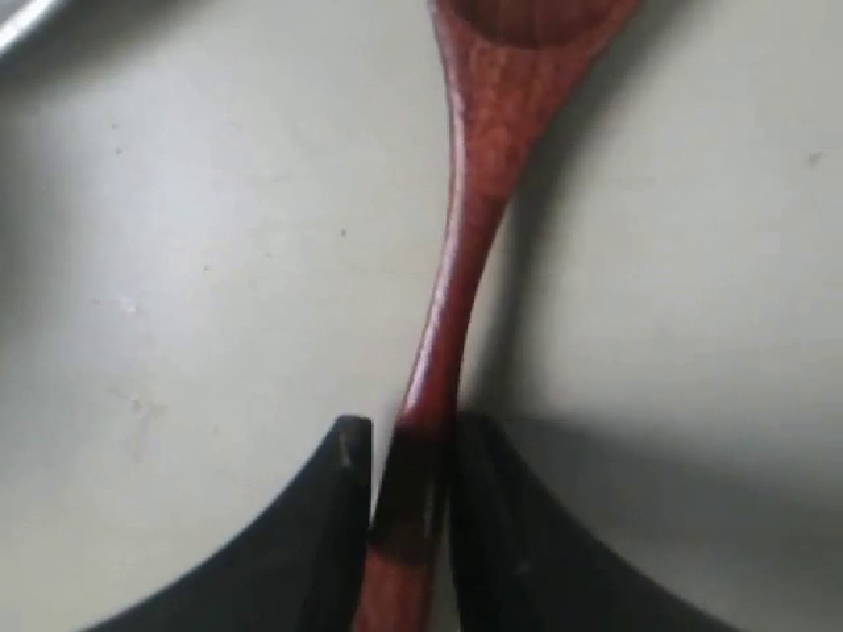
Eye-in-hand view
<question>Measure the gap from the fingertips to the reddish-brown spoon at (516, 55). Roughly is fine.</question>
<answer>7 centimetres</answer>
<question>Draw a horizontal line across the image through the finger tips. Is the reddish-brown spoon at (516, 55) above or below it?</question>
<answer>above</answer>
